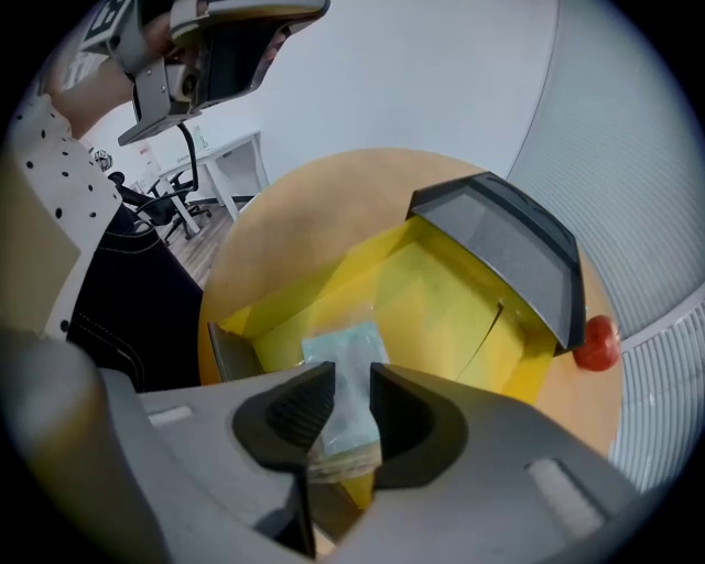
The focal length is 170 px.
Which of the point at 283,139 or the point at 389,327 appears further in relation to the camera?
the point at 283,139

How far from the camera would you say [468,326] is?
5.88 inches

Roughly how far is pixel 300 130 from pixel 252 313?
5.225 feet

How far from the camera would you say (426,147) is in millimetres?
968

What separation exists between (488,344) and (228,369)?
0.756 ft

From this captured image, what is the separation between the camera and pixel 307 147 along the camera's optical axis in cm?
115.2

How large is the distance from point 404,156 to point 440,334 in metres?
0.56

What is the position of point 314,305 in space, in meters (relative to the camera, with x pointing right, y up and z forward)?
(-0.039, -0.025, 0.164)

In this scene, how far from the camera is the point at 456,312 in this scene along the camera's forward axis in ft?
0.52

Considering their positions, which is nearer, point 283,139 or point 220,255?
point 220,255

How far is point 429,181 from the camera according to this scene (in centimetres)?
35.2

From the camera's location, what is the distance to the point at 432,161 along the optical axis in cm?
46.1

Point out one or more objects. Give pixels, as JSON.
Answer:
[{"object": "small package", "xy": [347, 348]}]

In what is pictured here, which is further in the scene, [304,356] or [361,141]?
[361,141]

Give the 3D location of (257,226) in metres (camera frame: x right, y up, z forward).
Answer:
(-0.154, 0.087, 0.238)

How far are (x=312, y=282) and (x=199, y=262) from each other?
1.73 m

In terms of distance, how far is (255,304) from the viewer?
12.1cm

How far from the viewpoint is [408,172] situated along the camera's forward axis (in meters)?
0.38
